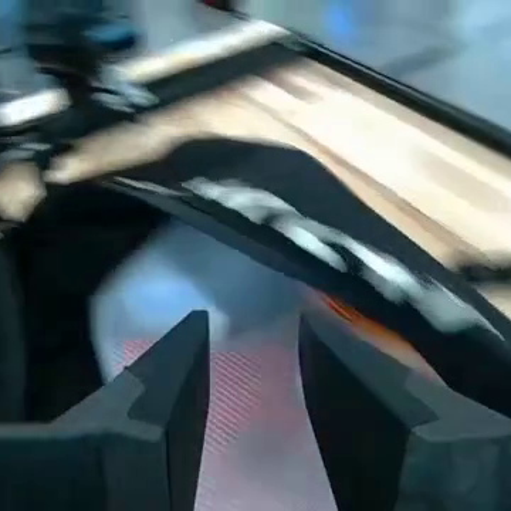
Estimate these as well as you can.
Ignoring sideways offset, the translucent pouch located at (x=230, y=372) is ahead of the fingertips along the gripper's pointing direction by 20 centimetres.
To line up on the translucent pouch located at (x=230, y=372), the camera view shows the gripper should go down.
